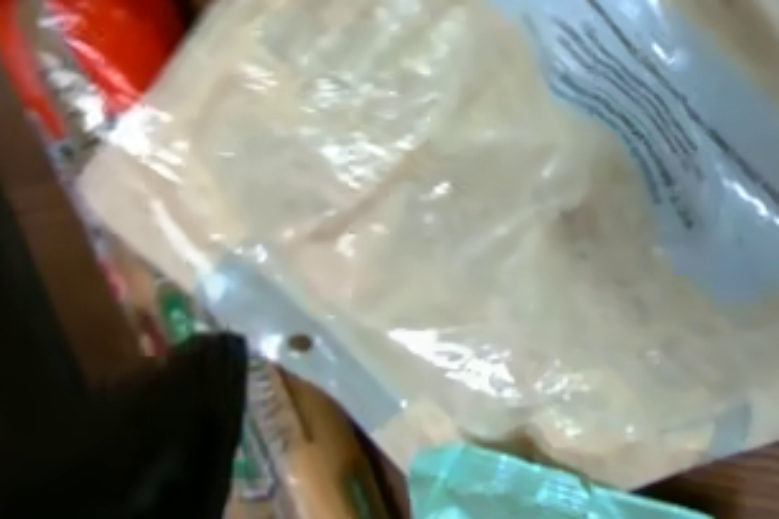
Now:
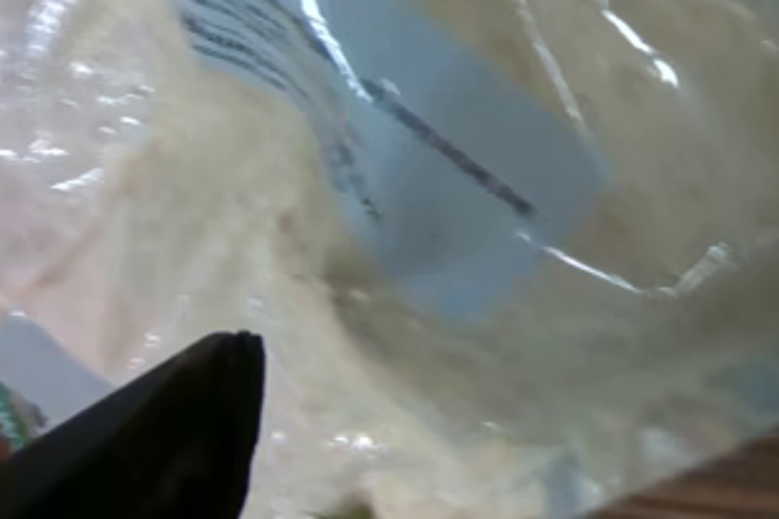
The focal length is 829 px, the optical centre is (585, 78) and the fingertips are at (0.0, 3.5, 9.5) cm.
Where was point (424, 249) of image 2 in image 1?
[721, 250]
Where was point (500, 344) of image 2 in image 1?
[748, 320]
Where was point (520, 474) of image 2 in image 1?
[695, 417]
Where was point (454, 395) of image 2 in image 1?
[690, 353]
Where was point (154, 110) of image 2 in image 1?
[460, 122]
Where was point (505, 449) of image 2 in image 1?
[704, 396]
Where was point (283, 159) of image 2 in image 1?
[583, 172]
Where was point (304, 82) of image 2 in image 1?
[645, 128]
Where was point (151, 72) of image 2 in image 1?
[477, 97]
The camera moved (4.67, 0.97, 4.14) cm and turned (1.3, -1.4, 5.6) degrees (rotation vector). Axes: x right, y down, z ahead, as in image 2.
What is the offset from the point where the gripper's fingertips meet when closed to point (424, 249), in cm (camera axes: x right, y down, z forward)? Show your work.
Same point in image 1: (721, 250)
Lens distortion: small
Corrected for the turn = (721, 250) rotated by (-1.3, 1.4, -5.6) degrees = (760, 255)
Shift in x = 760 - 424 = 336 px
Pixels from centre = 760 - 585 = 175 px
Depth = (focal length * move right - pixels from centre * move ahead) / shift = (829 * 4.67 - 175 * 4.14) / 336 = (3871.43 - 724.5) / 336 = 3146.93 / 336 = 9.4 cm
Right of the camera = (x - centre x) * depth / focal length = (424 - 585) * 9.4 / 829 = -1.8 cm
Down from the camera = (y - centre y) * depth / focal length = (249 - 78) * 9.4 / 829 = 1.9 cm
Offset = (right, down, depth) - fingertips = (-1.8, 1.9, 9.4) - (0.0, 3.5, 9.5) = (-1.8, -1.6, -0.1) cm
If I closed now, would that point be between the fingertips? maybe
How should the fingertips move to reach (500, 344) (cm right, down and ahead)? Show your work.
Same point in image 1: (748, 320)
Lens distortion: small
Corrected for the turn = (748, 320) rotated by (-1.3, 1.4, -5.6) degrees = (794, 324)
Shift in x = 794 - 500 = 294 px
Pixels from centre = 794 - 585 = 209 px
Depth = (focal length * move right - pixels from centre * move ahead) / shift = (829 * 4.67 - 209 * 4.14) / 294 = (3871.43 - 865.26) / 294 = 3006.17 / 294 = 10.2 cm
Right of the camera = (x - centre x) * depth / focal length = (500 - 585) * 10.2 / 829 = -1.0 cm
Down from the camera = (y - centre y) * depth / focal length = (344 - 78) * 10.2 / 829 = 3.3 cm
Offset = (right, down, depth) - fingertips = (-1.0, 3.3, 10.2) - (0.0, 3.5, 9.5) = (-1.0, -0.2, 0.7) cm
If I closed now, would that point be between the fingertips? maybe
